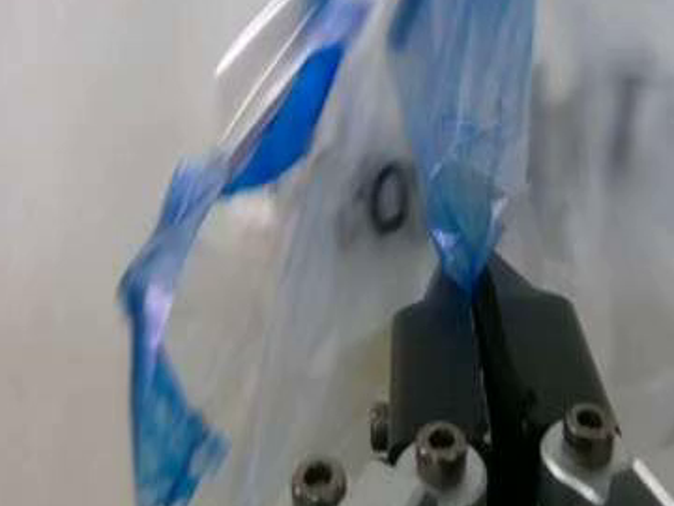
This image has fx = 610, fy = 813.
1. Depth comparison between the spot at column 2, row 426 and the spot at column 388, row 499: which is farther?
the spot at column 2, row 426
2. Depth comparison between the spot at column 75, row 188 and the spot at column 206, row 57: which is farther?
the spot at column 75, row 188
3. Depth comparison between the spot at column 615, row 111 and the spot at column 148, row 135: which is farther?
the spot at column 148, row 135
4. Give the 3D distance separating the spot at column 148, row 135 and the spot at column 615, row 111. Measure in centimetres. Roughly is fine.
~36cm
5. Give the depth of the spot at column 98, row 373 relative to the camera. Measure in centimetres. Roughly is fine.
~56cm
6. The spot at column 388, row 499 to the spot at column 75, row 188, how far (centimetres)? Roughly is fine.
~55cm
